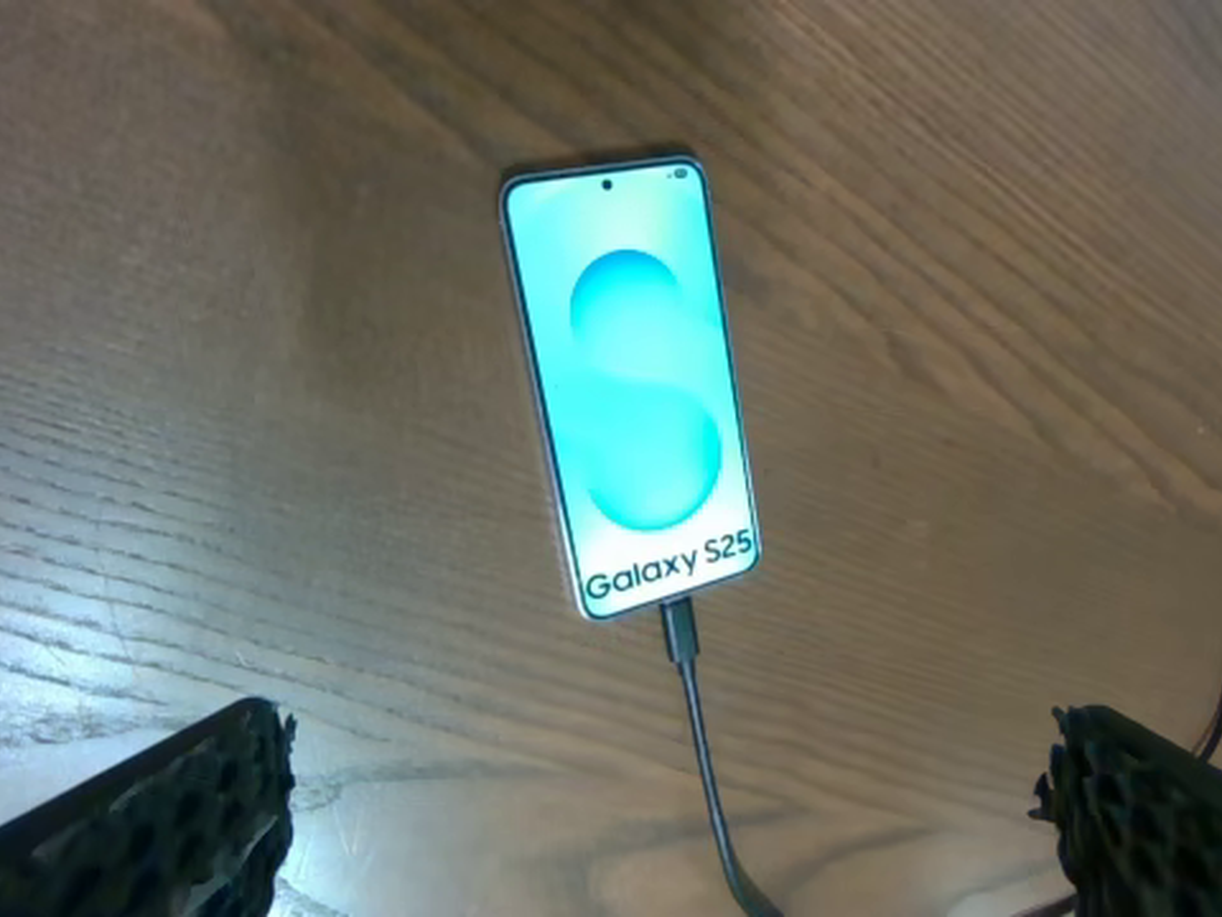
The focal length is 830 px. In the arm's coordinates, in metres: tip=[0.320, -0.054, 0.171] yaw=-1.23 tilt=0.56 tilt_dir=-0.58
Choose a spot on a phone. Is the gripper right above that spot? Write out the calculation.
Phone: at (607, 225)
Where the gripper would land: (402, 501)
Error right in the picture: about 0.063 m
Error up in the picture: about 0.086 m
Picture right, in the arm's axes = (cos(yaw), sin(yaw)) = (cos(-1.23), sin(-1.23)) = (0.334, -0.942)
Picture up, in the arm's axes = (-sin(yaw), cos(yaw)) = (0.942, 0.334)
Move = error right * picture right + error up * picture up = 0.063 * (0.334, -0.942) + 0.086 * (0.942, 0.334) = (0.102, -0.031) m
Target = tip + move = (0.320, -0.054) + (0.102, -0.031) = (0.422, -0.085) m
Length of the move = sqrt(0.102^2 + (-0.031)^2) = 0.107 m
Lined up (within 0.02 m)? 0.107 >= 0.02, so no
